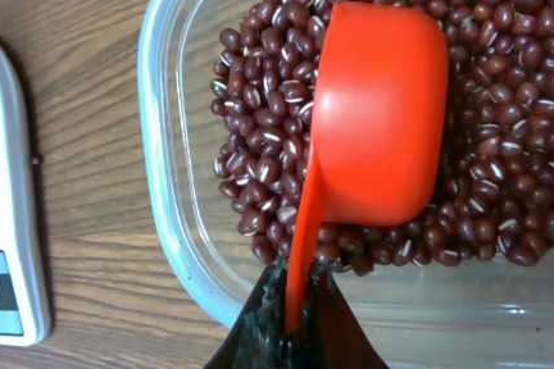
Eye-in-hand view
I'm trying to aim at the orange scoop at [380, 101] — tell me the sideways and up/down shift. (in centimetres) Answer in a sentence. In its own frame, the gripper should go toward the orange scoop by 1.6 cm right and 4.0 cm up.
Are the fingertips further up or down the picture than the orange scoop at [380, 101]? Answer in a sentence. In the picture, the fingertips appear further down.
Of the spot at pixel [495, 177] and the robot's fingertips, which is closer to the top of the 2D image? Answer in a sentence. The spot at pixel [495, 177] is nearer the top of the 2D image than the robot's fingertips.
